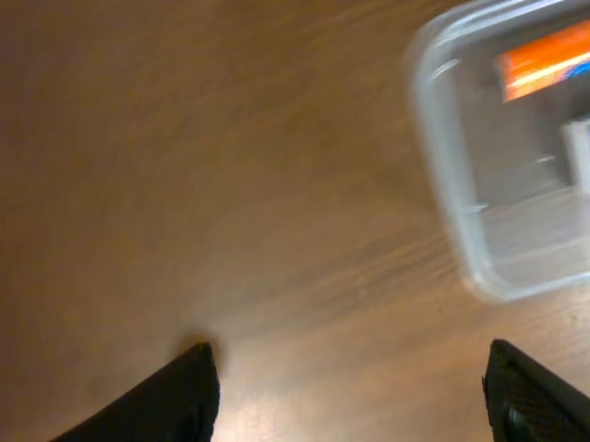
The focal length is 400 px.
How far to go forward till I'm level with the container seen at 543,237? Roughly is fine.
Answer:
184 millimeters
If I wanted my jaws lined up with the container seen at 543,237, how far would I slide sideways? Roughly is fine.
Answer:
right 137 millimeters
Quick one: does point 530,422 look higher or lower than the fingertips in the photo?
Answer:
lower
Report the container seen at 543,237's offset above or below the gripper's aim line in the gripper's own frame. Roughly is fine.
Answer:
down 65 millimeters
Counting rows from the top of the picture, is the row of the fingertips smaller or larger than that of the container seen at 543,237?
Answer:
larger
